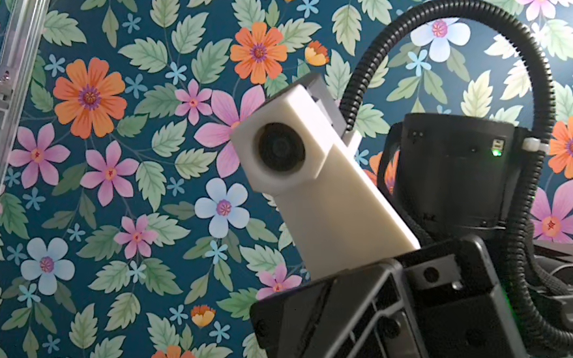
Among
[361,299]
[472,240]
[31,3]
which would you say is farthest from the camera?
[31,3]

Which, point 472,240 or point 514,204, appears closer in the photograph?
point 472,240

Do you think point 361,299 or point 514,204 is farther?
point 514,204

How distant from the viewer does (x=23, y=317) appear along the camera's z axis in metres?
0.674

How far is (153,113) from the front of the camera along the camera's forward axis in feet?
2.262

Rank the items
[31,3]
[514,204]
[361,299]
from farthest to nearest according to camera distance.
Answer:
1. [31,3]
2. [514,204]
3. [361,299]

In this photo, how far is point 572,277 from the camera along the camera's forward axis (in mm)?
271

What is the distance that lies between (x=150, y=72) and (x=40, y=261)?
1.107ft

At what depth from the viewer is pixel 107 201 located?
2.245 feet

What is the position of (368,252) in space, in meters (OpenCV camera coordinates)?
(0.035, 0.031, 0.196)

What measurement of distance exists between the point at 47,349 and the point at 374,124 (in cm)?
62.4

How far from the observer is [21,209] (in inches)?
26.67

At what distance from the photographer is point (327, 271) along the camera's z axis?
0.206 meters

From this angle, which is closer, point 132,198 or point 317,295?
point 317,295

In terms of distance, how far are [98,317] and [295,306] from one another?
619mm

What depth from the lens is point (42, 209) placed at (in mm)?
679

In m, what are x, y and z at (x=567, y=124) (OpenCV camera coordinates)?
(0.431, -0.076, 0.717)

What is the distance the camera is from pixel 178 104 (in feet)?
2.268

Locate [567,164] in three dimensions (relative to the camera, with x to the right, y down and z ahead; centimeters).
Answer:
(43.2, -1.8, 71.6)

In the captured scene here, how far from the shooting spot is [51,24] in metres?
0.688

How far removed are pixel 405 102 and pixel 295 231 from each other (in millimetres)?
545

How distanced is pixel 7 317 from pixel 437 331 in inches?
29.00

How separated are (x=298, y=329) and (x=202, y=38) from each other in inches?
24.15
